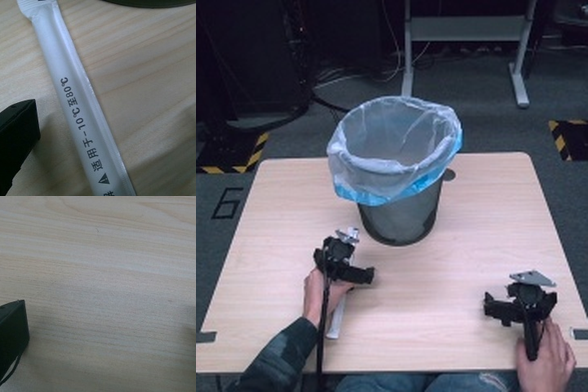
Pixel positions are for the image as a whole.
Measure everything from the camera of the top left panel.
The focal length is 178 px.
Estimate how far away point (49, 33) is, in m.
0.110
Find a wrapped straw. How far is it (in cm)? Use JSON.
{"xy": [86, 122], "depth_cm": 9.2}
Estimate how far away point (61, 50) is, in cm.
10.7
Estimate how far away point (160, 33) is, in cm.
11.8
